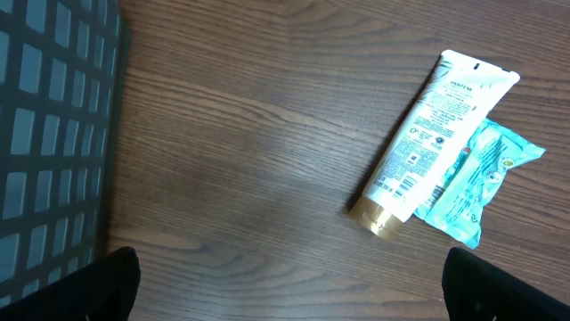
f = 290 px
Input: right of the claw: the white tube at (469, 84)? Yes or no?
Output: yes
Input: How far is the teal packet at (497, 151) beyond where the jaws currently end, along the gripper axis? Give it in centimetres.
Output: 18.7
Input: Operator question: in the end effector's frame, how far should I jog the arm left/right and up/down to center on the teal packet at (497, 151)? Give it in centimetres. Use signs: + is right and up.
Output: 20.8, -4.2
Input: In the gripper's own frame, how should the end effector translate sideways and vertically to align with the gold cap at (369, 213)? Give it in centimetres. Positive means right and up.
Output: 8.0, -9.4
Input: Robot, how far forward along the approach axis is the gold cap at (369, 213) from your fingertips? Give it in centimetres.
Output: 15.6
